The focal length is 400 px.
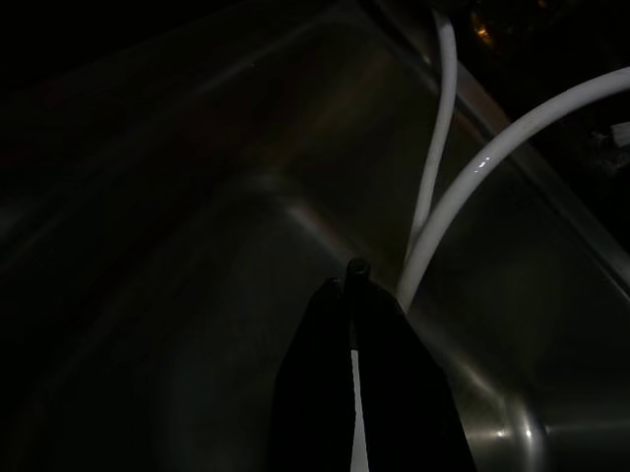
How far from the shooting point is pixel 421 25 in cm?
27.4

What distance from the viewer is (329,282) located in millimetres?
99

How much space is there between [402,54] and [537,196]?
14.1 centimetres

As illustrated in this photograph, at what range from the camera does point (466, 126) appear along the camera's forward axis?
0.960 ft

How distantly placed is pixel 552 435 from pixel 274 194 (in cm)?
38.1

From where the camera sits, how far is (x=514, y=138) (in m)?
0.166

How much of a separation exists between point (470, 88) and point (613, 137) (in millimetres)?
117

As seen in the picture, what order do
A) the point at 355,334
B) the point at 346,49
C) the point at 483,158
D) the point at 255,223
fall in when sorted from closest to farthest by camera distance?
the point at 355,334
the point at 483,158
the point at 346,49
the point at 255,223

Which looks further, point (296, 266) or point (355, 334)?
point (296, 266)

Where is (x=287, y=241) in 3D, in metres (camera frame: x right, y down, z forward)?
(-0.022, 0.009, 0.364)

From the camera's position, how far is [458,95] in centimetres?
29.0

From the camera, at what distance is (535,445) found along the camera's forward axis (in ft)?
1.372

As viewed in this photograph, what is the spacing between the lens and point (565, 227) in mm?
297

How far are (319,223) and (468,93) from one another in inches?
6.54

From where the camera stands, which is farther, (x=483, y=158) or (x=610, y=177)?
(x=610, y=177)

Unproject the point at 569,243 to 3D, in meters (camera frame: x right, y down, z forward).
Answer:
(0.195, 0.009, 0.302)

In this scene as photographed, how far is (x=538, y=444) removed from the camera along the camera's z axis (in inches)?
16.47

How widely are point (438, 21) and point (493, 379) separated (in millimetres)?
354

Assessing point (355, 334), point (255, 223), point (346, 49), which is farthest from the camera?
point (255, 223)

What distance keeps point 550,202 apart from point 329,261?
7.30 inches

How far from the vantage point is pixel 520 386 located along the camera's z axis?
0.425 metres

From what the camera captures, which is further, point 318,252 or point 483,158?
point 318,252

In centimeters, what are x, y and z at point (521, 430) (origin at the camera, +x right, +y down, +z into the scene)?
(22.2, 21.1, 42.3)
